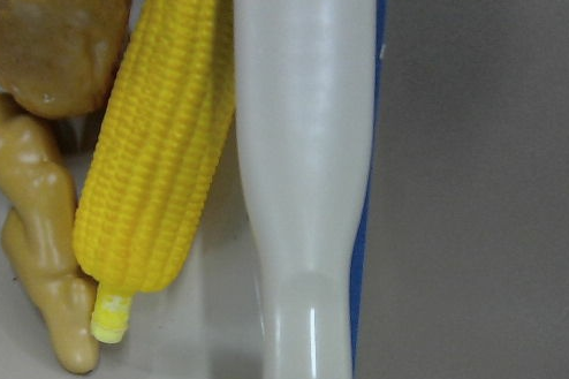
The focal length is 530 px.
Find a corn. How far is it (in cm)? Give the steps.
Location: (166, 122)
Edges: (96, 146), (210, 179)
Apparent size = √((210 - 96)² + (179 - 146)²) = 119 px
Actual size ≈ 4.7 cm
Depth = focal length · actual size / apparent size = 530 · 4.7 / 119 = 20.9 cm
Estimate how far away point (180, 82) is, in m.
0.19
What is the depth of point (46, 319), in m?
0.24
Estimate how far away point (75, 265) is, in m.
0.24
